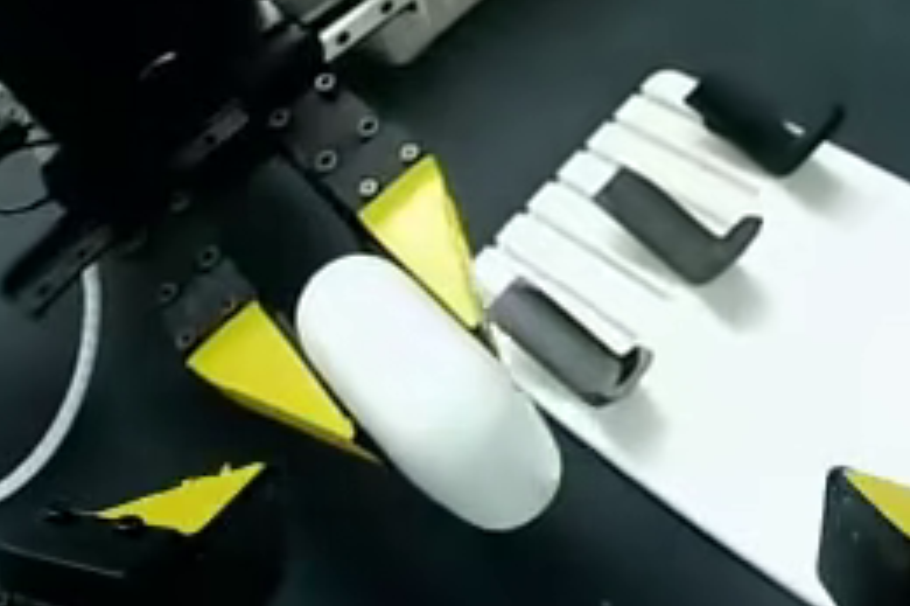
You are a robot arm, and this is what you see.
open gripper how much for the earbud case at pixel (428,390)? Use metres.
0.023 m.
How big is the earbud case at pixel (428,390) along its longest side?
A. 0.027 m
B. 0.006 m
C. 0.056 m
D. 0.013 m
C.
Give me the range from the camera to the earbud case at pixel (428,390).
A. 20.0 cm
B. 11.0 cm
B.
